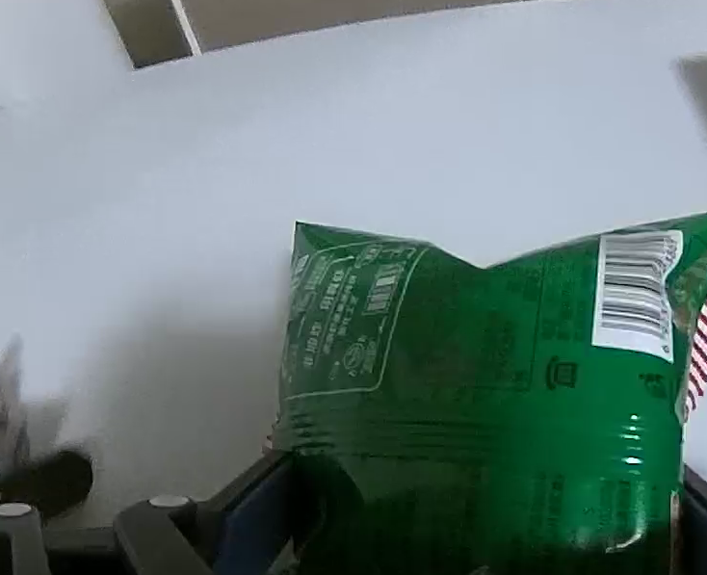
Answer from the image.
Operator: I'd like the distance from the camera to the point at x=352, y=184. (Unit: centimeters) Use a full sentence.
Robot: From where the picture was taken, the point at x=352, y=184 is about 27.7 centimeters away.
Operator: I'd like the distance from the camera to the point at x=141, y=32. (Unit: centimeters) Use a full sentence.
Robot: In this image, the depth of the point at x=141, y=32 is roughly 49.8 centimeters.
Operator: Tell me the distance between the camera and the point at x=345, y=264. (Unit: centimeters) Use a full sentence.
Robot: The camera sees the point at x=345, y=264 at a depth of 14.3 centimeters.
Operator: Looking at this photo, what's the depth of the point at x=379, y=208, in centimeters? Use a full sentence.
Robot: The camera sees the point at x=379, y=208 at a depth of 26.3 centimeters.
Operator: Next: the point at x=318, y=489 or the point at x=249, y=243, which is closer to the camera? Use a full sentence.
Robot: Of the two, the point at x=318, y=489 and the point at x=249, y=243, the one nearest the camera is the point at x=318, y=489.
